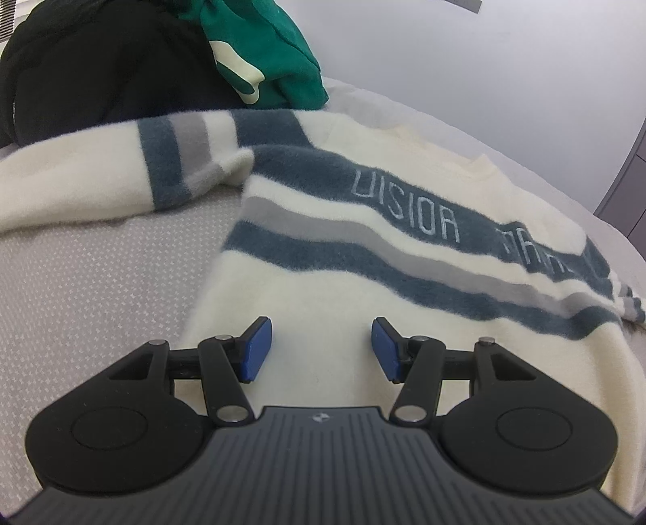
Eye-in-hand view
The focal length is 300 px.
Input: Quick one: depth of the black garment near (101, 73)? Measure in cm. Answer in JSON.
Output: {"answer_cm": 19.1}
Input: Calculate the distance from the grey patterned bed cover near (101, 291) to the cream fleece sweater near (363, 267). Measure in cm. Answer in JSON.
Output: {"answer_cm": 18.5}
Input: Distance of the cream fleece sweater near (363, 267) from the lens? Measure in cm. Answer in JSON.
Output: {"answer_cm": 21.2}
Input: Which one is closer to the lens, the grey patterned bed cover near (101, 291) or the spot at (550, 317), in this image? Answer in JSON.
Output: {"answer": "grey patterned bed cover near (101, 291)"}
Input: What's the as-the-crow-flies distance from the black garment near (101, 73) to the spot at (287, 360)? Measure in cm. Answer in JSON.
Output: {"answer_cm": 30.0}
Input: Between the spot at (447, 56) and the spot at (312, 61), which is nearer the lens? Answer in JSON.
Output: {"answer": "spot at (312, 61)"}
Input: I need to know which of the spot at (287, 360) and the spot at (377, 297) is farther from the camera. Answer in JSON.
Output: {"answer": "spot at (377, 297)"}
